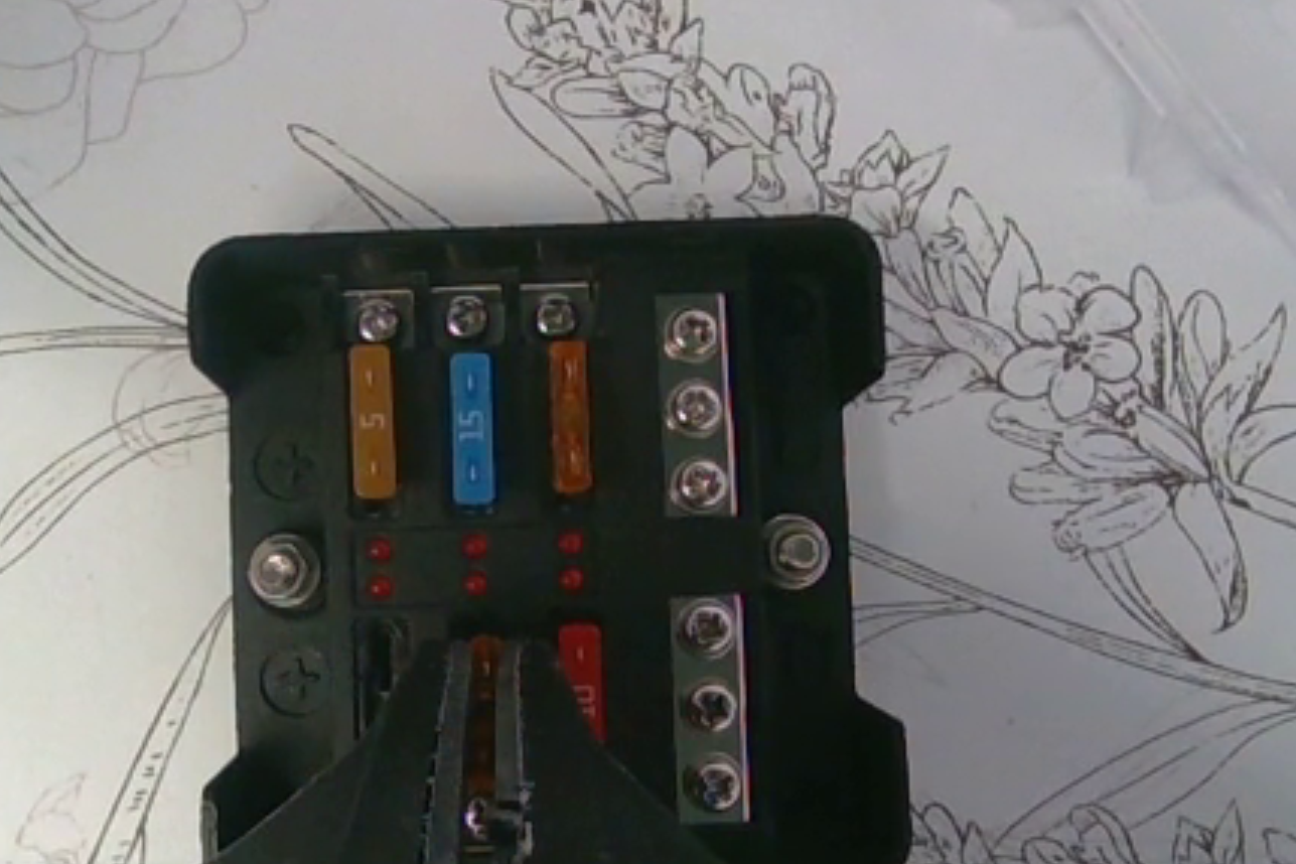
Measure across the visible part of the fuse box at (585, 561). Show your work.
Physical size ~ 8.2 cm
Opposite edges: (231, 572), (847, 553)
Size in the image = sqrt((847 - 231)**2 + (572 - 553)**2) = 616 px
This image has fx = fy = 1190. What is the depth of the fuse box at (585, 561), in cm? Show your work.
Depth = focal length * physical size / size in the image = 1190 * 8.2 / 616 = 15.8 cm
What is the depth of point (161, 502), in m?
0.182
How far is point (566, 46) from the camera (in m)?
0.185
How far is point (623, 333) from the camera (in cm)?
15.6
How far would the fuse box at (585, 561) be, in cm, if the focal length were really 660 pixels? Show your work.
Depth = focal length * physical size / size in the image = 660 * 8.2 / 616 = 8.8 cm
